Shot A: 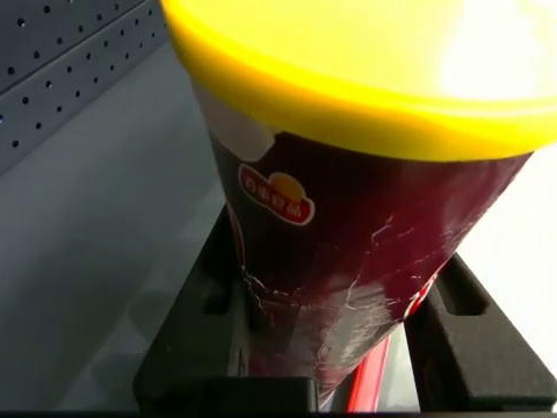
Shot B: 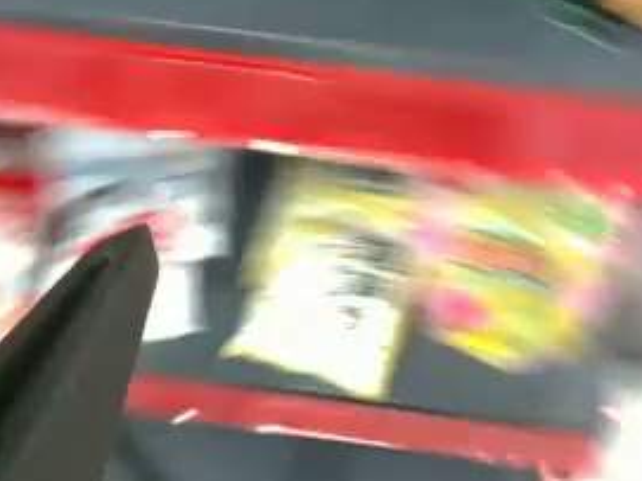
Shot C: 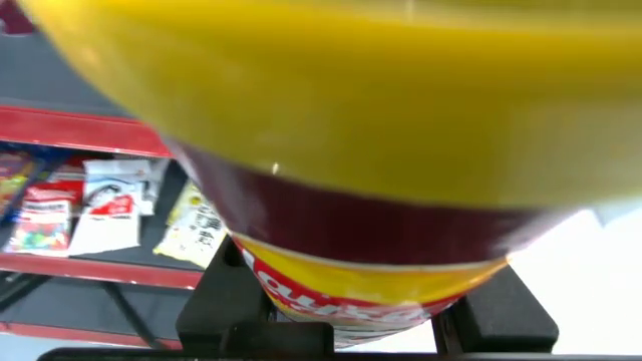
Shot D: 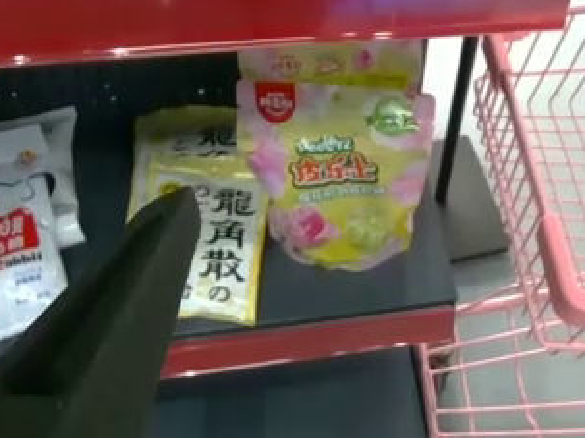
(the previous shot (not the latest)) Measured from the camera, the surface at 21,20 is 0.44 m away.
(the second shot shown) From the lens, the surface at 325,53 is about 0.31 m away.
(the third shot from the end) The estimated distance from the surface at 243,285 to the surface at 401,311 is 0.15 m.
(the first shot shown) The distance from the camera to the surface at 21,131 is 0.31 m.
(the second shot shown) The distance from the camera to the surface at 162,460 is 1.05 m.
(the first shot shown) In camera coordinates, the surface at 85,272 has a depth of 0.26 m.
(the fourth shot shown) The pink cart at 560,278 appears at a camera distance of 0.41 m.
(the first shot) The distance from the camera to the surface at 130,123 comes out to 0.36 m.
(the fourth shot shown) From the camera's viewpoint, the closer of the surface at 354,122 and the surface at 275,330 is the surface at 354,122.
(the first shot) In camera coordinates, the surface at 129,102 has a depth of 0.38 m.
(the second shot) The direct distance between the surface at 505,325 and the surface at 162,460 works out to 0.60 m.
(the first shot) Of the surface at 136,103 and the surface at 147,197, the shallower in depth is the surface at 147,197.
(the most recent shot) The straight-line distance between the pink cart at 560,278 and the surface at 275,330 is 0.31 m.
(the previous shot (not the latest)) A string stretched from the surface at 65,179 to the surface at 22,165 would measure 0.12 m.
